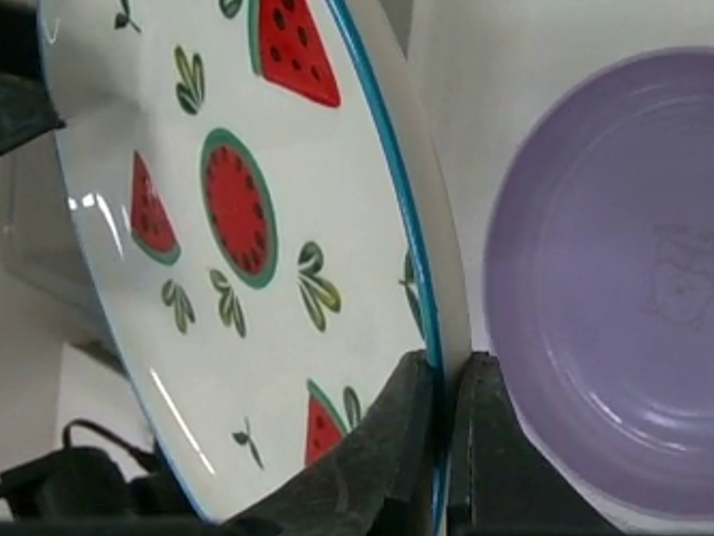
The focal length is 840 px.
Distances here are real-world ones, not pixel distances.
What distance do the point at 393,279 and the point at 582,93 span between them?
253 millimetres

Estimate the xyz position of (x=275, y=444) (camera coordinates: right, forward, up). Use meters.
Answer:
(-0.022, 0.239, -0.049)

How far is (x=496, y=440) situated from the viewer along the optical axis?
0.098 metres

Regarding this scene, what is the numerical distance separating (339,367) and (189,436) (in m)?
0.101

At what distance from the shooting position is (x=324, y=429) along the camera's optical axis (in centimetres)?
21.0

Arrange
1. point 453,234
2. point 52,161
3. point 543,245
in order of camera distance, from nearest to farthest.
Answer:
point 453,234
point 543,245
point 52,161

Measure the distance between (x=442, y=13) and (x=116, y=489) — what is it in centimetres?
35.8

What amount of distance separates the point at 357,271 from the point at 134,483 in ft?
1.574

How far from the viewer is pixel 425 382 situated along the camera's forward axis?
12.4 centimetres

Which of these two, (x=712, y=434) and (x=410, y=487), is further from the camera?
(x=712, y=434)

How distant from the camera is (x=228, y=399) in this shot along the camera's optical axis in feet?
0.847

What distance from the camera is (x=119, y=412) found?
0.773m

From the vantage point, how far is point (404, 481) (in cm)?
8.9

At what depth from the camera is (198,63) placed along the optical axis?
0.694 ft

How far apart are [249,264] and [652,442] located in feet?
0.776

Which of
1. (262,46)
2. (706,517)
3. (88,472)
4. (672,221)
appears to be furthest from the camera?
(88,472)

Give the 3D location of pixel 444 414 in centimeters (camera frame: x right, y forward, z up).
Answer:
(1.2, 10.9, -1.9)

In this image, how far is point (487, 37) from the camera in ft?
1.482

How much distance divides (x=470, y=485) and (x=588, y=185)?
1.105 ft

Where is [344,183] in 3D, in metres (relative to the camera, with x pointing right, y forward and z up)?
(-0.002, 0.171, 0.017)

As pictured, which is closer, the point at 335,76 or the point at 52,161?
the point at 335,76

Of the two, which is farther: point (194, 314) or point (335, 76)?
point (194, 314)

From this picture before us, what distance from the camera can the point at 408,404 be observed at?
0.114 meters
